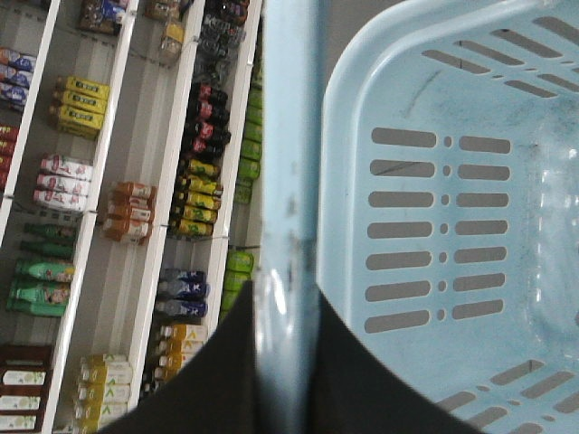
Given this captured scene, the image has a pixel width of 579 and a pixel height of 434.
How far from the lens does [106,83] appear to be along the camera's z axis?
1.95m

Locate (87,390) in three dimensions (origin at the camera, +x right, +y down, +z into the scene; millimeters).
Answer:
(-663, 656, 1549)

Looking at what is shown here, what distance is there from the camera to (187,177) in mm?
1928

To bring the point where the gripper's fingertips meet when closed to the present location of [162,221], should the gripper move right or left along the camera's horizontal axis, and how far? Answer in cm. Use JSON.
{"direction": "left", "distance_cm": 45.9}

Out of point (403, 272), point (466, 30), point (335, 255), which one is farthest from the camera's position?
point (403, 272)

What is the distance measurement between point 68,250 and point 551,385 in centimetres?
173.1

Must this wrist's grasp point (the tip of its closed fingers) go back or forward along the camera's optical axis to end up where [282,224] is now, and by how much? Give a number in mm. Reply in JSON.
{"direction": "back", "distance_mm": 34}

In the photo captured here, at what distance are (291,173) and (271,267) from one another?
0.061 ft

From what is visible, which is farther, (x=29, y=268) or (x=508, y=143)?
(x=29, y=268)

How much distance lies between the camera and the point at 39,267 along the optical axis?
1.53 meters

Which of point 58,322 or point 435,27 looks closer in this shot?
point 435,27

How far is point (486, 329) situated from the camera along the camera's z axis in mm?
290

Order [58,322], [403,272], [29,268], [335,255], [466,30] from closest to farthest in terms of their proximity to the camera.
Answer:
[466,30]
[335,255]
[403,272]
[29,268]
[58,322]

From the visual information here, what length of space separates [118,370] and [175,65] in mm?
1307

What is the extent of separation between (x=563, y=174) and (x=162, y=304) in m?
1.65

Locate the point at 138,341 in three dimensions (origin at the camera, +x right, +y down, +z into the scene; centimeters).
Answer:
(-52.9, 53.2, 168.4)

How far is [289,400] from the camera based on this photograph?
0.276ft

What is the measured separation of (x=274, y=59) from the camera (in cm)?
8.4

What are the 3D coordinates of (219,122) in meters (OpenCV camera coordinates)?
(-0.279, -0.351, 2.046)

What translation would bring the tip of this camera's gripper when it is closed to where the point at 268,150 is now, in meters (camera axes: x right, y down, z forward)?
(-0.003, -0.040, -0.034)

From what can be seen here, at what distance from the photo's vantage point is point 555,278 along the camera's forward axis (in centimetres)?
30.9

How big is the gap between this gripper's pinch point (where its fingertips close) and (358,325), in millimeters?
143

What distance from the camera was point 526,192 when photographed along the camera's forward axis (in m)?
0.33

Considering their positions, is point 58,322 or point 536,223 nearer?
point 536,223

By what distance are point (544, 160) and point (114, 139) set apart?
1874 mm

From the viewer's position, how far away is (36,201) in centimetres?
159.5

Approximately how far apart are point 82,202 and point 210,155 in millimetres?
588
